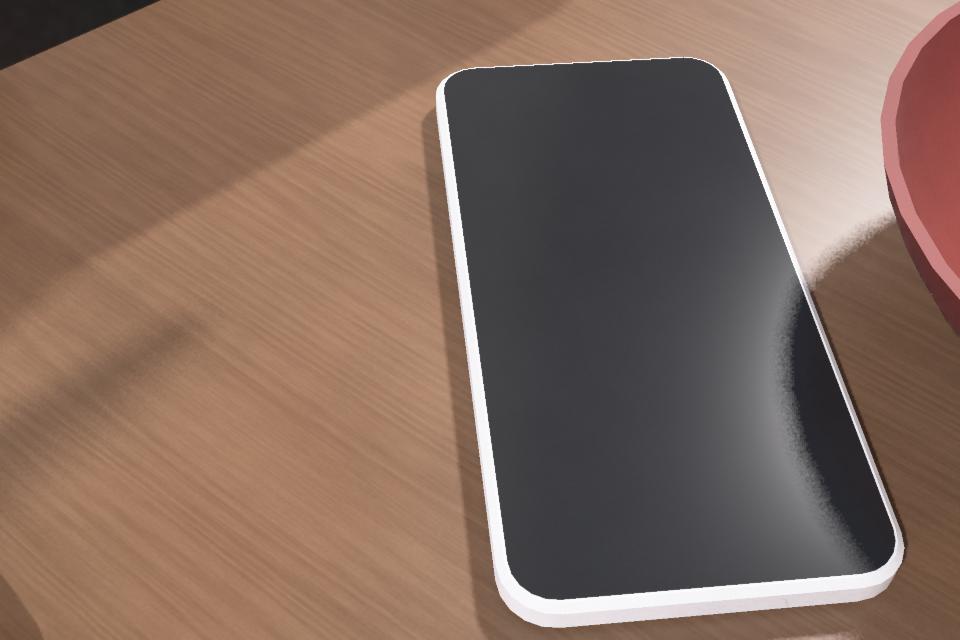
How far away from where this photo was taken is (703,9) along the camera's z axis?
1.155 ft

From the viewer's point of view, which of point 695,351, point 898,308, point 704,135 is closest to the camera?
point 695,351

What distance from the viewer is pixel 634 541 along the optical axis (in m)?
0.226

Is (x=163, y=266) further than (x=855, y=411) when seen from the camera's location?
Yes

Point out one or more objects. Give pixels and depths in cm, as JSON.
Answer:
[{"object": "phone", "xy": [647, 354], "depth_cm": 25.5}]

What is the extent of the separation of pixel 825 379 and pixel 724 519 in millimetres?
42

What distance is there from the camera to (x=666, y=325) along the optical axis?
0.855 ft

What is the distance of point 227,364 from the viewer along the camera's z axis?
26.2 centimetres

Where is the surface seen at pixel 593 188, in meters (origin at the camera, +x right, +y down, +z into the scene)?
(0.027, -0.031, 0.289)

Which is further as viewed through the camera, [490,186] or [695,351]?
[490,186]

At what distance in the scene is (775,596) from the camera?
22.1 cm

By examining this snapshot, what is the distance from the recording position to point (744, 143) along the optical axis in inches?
11.83

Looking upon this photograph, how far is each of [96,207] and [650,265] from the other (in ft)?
0.434

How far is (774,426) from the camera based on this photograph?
0.243m

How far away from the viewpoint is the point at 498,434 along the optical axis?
24.1 cm

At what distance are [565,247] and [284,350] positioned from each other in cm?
6.6

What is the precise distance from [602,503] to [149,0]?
0.126 meters

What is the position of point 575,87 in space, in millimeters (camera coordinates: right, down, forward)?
(24, -60, 314)
